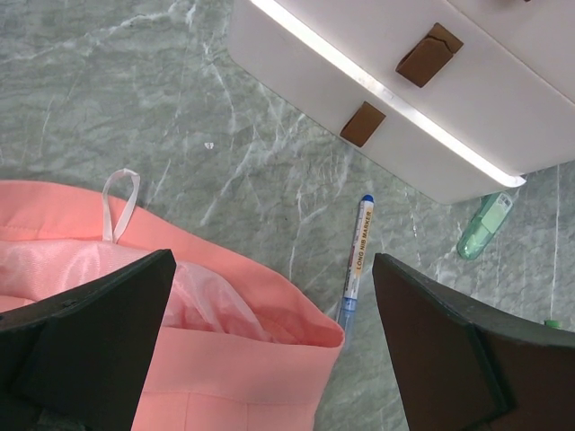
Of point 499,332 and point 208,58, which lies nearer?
point 499,332

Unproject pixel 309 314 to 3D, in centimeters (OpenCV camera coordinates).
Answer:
(1.7, 7.1, 25.8)

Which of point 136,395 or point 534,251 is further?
point 534,251

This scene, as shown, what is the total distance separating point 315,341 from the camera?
0.255 meters

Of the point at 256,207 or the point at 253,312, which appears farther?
the point at 256,207

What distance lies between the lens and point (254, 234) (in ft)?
0.952

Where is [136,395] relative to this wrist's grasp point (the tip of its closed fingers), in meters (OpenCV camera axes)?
(-0.044, 0.041, -0.034)

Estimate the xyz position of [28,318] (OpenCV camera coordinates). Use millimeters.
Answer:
(-57, 22, 77)

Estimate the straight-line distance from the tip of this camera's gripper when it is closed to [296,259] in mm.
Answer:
149

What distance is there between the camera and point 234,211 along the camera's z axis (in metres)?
0.289

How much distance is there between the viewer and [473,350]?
7.0 cm

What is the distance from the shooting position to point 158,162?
27.8cm

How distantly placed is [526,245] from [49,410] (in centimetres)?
42.5

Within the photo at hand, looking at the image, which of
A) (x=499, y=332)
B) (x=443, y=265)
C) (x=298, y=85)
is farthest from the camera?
(x=443, y=265)

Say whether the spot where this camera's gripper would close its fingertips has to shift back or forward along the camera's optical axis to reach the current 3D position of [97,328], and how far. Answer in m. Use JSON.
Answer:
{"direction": "back", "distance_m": 0.058}

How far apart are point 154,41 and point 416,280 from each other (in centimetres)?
29.0

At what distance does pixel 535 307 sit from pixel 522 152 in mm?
202

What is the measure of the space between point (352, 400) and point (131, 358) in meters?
0.234

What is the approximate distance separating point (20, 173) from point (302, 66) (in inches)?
8.70

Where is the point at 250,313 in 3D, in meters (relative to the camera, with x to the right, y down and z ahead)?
(-0.026, 0.069, 0.252)

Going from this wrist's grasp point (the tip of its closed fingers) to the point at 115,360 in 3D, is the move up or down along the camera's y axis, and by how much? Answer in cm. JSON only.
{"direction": "down", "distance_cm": 2.4}

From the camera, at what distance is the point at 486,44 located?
7.02 inches

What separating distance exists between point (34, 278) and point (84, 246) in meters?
0.036

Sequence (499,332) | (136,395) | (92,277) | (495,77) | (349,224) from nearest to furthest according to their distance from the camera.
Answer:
(499,332), (136,395), (495,77), (92,277), (349,224)

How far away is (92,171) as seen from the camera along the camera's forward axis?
0.864 ft

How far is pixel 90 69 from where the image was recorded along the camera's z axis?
0.274 metres

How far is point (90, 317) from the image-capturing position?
0.088 m
